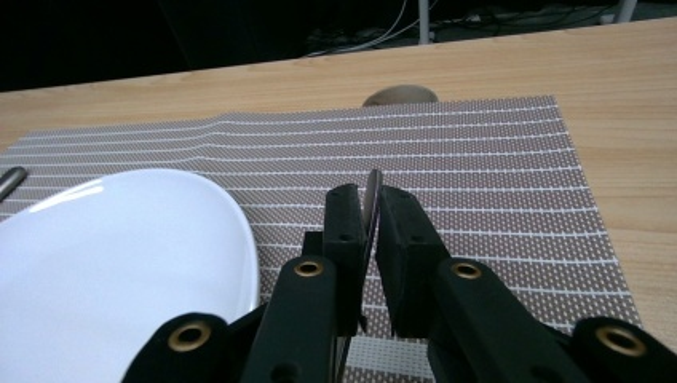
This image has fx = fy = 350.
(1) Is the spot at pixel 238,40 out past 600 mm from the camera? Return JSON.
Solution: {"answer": true}
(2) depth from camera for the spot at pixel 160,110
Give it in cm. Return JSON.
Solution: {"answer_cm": 30.3}
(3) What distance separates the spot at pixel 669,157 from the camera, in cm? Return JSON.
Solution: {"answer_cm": 15.7}
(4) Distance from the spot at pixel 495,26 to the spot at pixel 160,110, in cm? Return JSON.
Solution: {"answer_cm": 169.0}
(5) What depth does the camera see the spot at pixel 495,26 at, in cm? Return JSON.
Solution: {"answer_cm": 157.6}
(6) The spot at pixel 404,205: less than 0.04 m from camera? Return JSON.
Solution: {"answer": false}
